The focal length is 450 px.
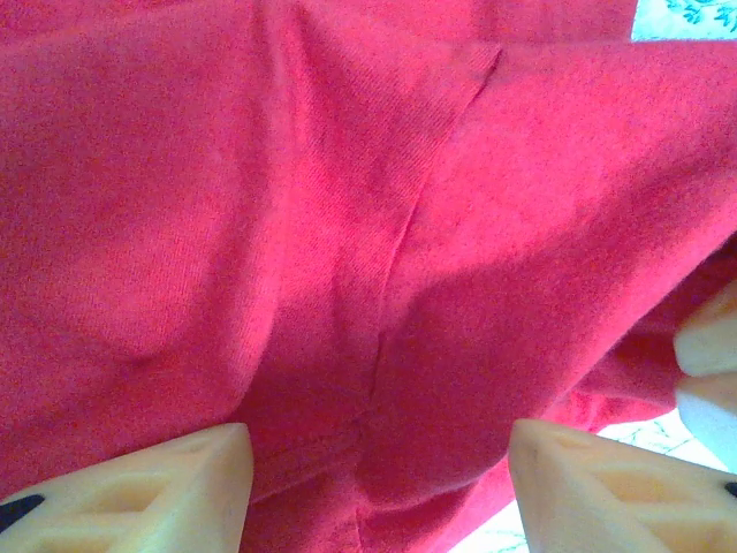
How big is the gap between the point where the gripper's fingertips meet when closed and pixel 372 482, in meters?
0.028

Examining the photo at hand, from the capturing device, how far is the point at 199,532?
69 millimetres

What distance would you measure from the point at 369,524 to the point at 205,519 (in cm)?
5.5

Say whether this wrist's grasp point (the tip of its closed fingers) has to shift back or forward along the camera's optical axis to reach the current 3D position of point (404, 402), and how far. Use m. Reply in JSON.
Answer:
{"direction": "forward", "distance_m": 0.019}

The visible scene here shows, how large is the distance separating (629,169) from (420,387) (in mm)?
68

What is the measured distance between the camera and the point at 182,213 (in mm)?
92

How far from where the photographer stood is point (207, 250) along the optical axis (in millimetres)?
93

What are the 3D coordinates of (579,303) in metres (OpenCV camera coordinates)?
(0.045, 0.006, 0.096)

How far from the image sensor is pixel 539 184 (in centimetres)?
9.9

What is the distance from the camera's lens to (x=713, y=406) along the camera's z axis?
0.321 ft

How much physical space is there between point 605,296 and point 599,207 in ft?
0.065

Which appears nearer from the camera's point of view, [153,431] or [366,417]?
[153,431]

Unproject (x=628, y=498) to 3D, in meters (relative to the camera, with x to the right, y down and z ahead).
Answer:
(0.042, 0.036, 0.072)

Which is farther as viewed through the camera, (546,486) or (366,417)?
(366,417)

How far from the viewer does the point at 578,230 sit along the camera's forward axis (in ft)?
0.329

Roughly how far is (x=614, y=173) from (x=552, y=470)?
63mm

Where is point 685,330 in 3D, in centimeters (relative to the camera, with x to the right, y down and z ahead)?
(8.4, 1.4, 11.8)

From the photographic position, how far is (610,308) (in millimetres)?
93

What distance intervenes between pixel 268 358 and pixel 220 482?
0.104 ft

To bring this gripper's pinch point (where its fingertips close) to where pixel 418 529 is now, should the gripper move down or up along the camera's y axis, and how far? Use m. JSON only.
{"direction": "down", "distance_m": 0.031}

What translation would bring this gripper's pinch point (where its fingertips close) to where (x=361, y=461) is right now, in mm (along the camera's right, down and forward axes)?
(-5, 13, 22)

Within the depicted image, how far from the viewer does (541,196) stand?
0.324 ft

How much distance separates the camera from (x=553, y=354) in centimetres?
9.8

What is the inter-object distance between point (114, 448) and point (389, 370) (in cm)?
6.2
